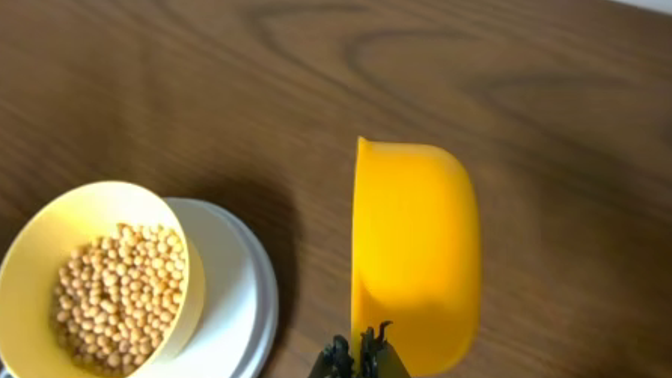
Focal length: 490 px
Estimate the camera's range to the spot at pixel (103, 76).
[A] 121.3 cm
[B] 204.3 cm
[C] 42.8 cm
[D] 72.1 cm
[C]
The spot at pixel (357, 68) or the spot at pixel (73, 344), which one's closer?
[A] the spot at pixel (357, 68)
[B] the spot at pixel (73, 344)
[B]
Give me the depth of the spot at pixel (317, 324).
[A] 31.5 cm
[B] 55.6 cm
[A]
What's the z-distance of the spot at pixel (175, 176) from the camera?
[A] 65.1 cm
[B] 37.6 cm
[B]
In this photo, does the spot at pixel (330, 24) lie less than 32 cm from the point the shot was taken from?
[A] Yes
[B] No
[B]
